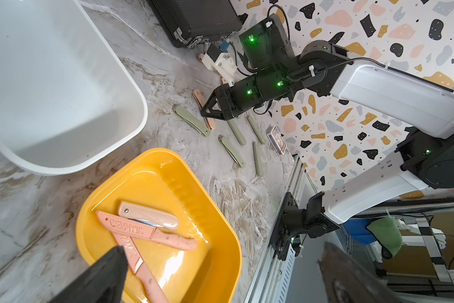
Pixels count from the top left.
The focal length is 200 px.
how far do I still have to push forward to be even with the white tub seen at (41,85)
(Unit: centimeters) Number only.
Answer: 19.7
how far do I still have to push forward to be even with the yellow tray seen at (196,276)
(Unit: centimeters) Number only.
Answer: 13.7
Please report the up or down distance, in the wrist camera image, between the gripper's pointing line and the yellow tray seen at (196,276). (Unit: centimeters)
Answer: down by 24.5
Work out how far left or right the white tub seen at (41,85) is from the claw. (Unit: centimeters)
Answer: left by 23.7
How far left or right should I steer the arm to line up with the yellow tray seen at (196,276)? (Unit: centimeters)
Answer: left by 4.5
